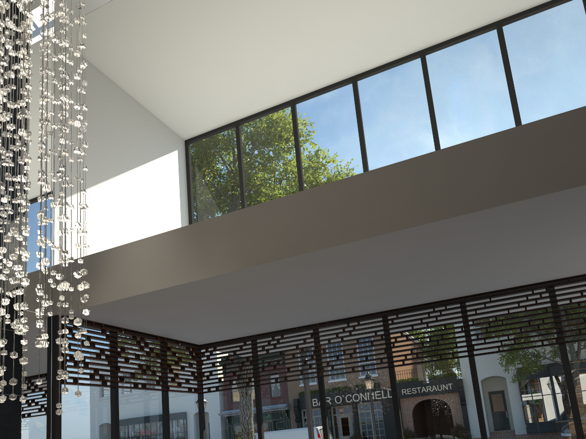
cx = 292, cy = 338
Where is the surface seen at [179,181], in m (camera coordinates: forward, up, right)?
(7.05, 2.24, -1.62)

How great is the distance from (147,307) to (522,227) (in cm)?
328

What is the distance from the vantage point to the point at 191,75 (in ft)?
19.9

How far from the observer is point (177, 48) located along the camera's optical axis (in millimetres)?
5648

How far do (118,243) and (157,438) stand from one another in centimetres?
230

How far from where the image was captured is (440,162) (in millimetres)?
3333

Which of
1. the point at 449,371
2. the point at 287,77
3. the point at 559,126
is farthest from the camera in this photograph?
the point at 287,77

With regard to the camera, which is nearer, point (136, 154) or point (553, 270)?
point (553, 270)

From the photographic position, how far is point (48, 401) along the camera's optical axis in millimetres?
4490

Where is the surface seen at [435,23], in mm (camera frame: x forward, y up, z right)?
(5619, 3582, 1626)

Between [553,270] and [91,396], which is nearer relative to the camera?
[553,270]

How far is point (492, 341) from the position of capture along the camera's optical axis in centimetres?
514

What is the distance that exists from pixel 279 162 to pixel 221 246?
314 centimetres

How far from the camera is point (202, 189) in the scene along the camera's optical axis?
7117mm

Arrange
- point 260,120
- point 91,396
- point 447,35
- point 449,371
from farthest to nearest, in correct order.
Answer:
point 260,120 > point 447,35 > point 449,371 > point 91,396

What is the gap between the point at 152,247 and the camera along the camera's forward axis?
14.0ft

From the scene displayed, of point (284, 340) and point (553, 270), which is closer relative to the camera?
point (553, 270)

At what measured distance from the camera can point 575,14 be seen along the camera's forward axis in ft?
17.5

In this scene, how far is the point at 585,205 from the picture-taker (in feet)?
10.6

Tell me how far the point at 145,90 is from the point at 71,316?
4207 millimetres

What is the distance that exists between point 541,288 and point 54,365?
4.84 meters

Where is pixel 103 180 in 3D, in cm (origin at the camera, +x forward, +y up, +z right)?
(561, 179, -216)

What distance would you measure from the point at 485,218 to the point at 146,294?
278 centimetres
